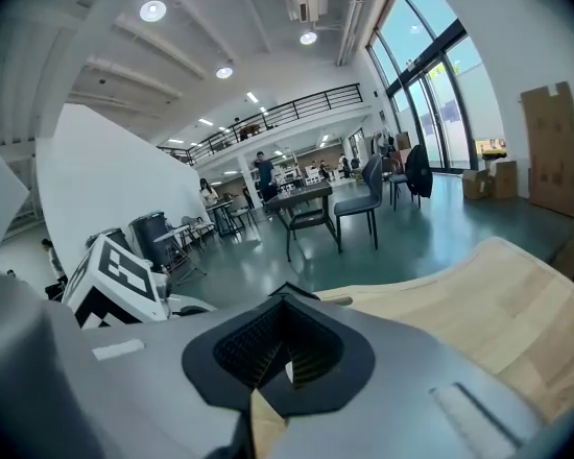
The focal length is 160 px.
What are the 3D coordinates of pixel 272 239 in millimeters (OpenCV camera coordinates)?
(-212, 150, 2366)

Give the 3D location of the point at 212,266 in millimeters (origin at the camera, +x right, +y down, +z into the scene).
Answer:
(-1045, 527, 2085)

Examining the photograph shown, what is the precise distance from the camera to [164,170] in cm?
309.7

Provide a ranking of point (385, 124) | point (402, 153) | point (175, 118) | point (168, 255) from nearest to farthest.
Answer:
point (168, 255)
point (402, 153)
point (385, 124)
point (175, 118)

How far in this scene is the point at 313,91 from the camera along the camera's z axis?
4430 mm

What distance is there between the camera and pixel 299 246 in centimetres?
185.7

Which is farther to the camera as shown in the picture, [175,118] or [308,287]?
[175,118]

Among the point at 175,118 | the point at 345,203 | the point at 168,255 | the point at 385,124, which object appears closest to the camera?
the point at 345,203

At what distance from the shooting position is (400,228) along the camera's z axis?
1.44 metres

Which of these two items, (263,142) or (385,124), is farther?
(263,142)

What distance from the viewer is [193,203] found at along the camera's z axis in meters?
3.96

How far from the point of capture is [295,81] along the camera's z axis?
4.33 m

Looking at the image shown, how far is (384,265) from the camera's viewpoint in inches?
42.94

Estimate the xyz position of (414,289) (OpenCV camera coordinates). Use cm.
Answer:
(34.3, 16.6, 34.7)

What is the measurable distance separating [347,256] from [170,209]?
369.7cm

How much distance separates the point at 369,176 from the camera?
110.8 cm

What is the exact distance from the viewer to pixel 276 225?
302.5 centimetres

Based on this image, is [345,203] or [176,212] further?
[176,212]

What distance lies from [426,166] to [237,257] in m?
2.69

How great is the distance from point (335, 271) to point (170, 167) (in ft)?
14.35

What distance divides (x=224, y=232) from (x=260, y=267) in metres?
2.27

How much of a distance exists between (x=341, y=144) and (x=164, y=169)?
5.97 metres

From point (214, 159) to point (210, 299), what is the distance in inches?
221.16
